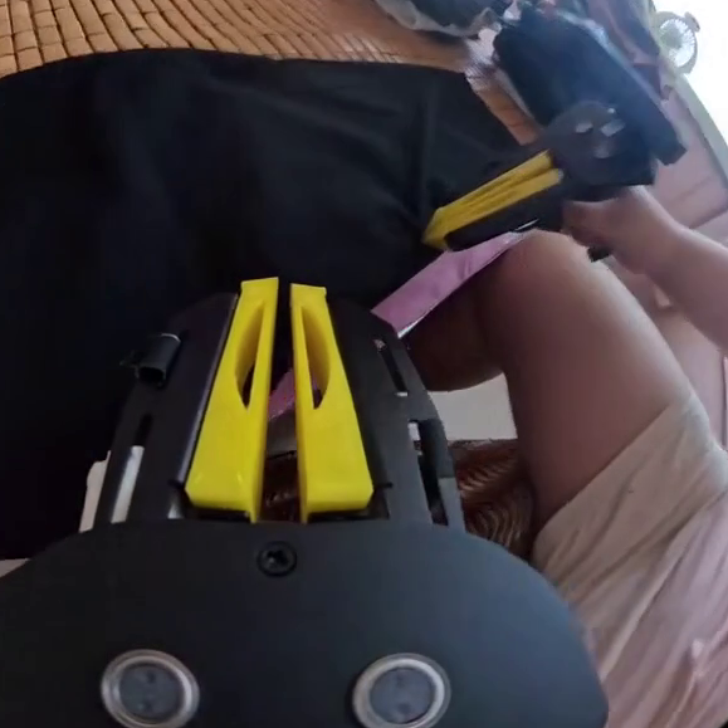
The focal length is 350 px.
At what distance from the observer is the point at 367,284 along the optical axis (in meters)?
0.306

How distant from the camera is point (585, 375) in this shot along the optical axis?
0.392 metres

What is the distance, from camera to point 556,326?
1.430ft

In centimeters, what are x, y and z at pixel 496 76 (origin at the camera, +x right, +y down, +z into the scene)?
(36.4, -65.9, 65.0)

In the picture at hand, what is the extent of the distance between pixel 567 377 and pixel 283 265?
35.7 cm

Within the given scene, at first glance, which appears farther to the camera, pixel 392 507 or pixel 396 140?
pixel 396 140

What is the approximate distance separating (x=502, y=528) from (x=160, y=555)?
380 mm

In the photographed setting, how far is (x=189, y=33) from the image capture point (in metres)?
0.263

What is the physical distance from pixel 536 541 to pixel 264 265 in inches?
15.77

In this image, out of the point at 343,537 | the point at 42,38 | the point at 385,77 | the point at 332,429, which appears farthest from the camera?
the point at 385,77

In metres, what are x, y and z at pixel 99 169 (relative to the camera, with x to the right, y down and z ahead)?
(-0.191, -0.136, 0.182)

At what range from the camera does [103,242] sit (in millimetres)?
187

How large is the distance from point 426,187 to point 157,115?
29.2 centimetres

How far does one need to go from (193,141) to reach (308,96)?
0.162m

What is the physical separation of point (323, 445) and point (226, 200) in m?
0.238

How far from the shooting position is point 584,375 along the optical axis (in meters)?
0.393

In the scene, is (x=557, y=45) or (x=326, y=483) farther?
(x=557, y=45)

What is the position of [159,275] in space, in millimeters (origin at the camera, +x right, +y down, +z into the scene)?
(-139, -56, 208)

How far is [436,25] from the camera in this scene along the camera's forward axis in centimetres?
50.9

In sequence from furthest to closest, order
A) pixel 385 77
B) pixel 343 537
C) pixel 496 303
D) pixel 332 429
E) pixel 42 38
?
pixel 496 303, pixel 385 77, pixel 42 38, pixel 332 429, pixel 343 537

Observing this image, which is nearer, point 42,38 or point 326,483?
point 326,483

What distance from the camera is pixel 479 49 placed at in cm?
69.2

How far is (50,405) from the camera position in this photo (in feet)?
0.548
